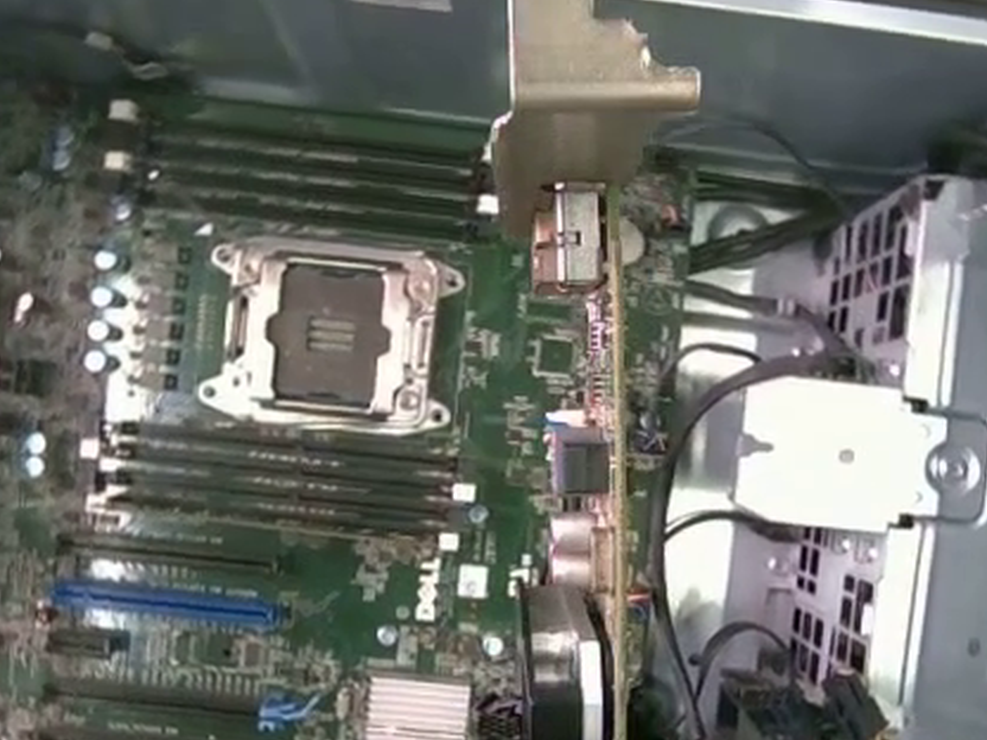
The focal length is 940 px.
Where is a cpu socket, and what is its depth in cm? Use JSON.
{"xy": [330, 319], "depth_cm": 38.5}
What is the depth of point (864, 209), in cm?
38.3
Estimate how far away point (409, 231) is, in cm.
38.5
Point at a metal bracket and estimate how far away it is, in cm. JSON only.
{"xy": [589, 93], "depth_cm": 12.4}
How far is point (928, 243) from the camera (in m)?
0.31
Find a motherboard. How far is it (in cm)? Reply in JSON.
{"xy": [283, 416], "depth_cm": 38.5}
